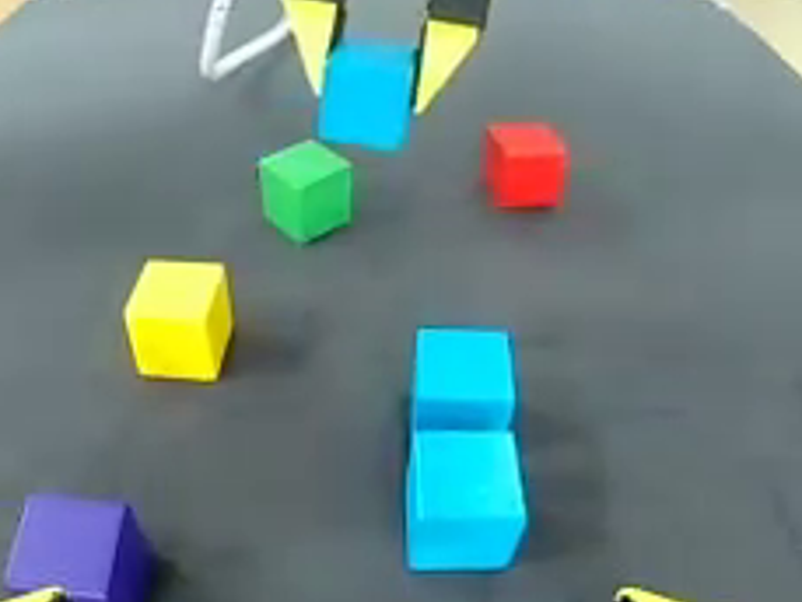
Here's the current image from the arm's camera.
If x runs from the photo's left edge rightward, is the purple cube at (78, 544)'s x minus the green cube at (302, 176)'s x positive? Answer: No
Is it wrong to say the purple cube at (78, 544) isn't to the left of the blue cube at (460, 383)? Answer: Yes
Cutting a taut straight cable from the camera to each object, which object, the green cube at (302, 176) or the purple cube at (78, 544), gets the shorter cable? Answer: The purple cube
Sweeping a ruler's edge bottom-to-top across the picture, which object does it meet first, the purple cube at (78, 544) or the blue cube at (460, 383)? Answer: The purple cube
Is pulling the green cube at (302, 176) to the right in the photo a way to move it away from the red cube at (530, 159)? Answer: No
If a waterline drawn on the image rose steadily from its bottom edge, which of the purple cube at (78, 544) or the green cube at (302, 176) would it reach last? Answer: The green cube
